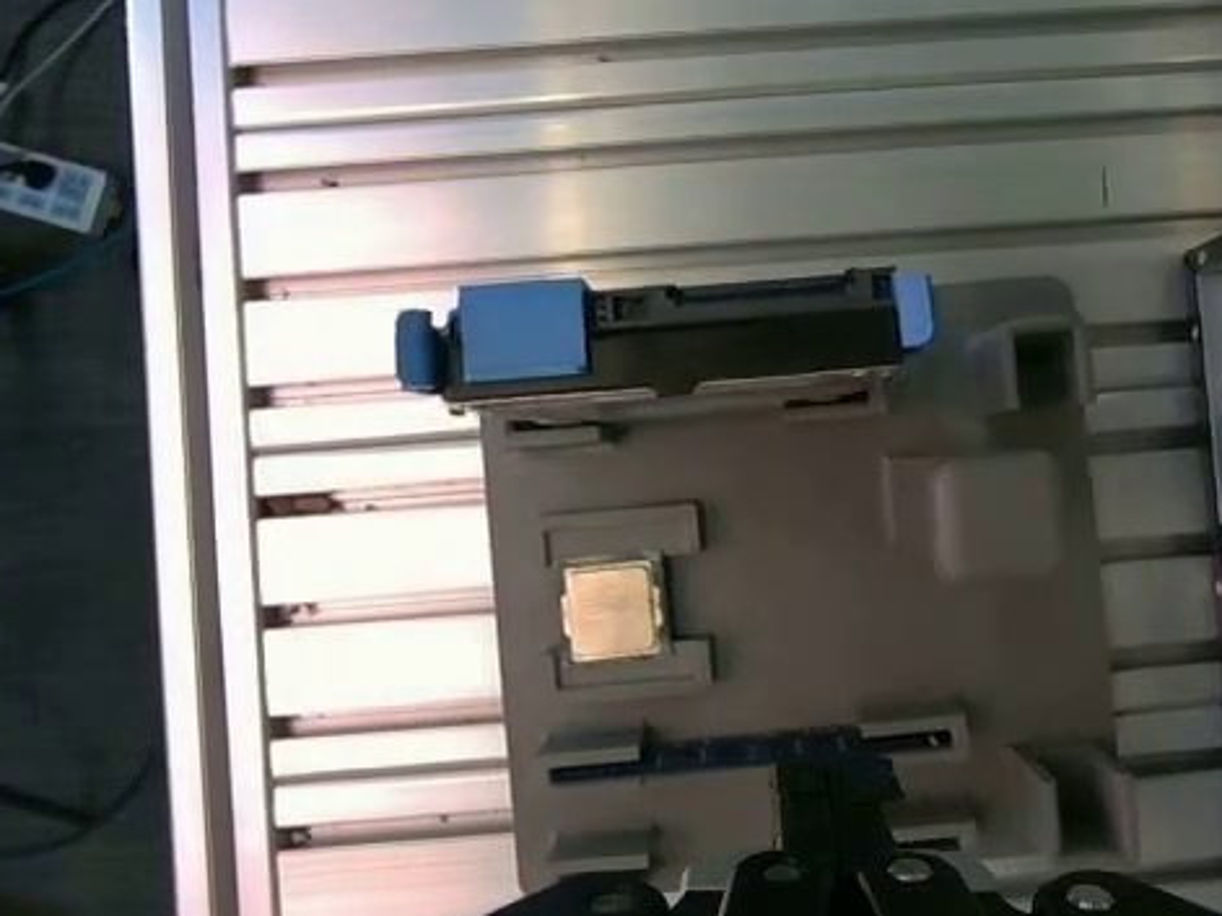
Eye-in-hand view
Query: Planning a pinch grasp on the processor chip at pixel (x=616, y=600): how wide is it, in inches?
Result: 1.4 in.
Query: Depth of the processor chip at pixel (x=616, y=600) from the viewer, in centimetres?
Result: 35.4 cm.
